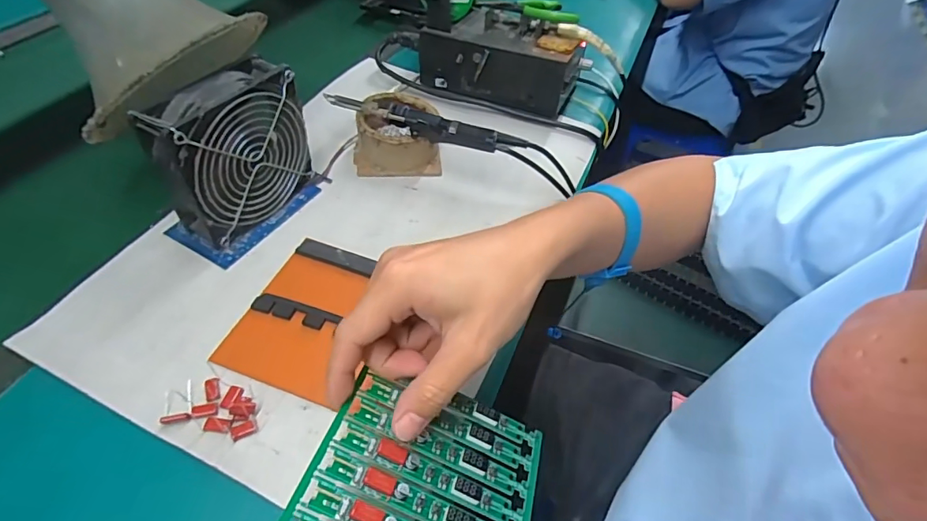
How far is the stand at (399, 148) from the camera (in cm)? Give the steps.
Opposite edges: (354, 147), (439, 147)
Physical size parallel to the image plane ≈ 8.9 cm
Apparent size = 439 - 354 = 85 px
Focal length ≈ 480 px
Depth = focal length * physical size / apparent size = 480 * 8.9 / 85 = 50.3 cm
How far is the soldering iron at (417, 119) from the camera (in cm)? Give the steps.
Opposite edges: (324, 94), (505, 148)
Physical size parallel to the image plane ≈ 18.4 cm
Apparent size = sqrt((505 - 324)^2 + (148 - 94)^2) = 189 px
Depth = focal length * physical size / apparent size = 480 * 18.4 / 189 = 46.7 cm
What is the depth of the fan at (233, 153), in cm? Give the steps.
Opposite edges: (142, 145), (294, 75)
Physical size parallel to the image plane ≈ 14.1 cm
Apparent size = sqrt((294 - 142)^2 + (145 - 75)^2) = 167 px
Depth = focal length * physical size / apparent size = 480 * 14.1 / 167 = 40.5 cm
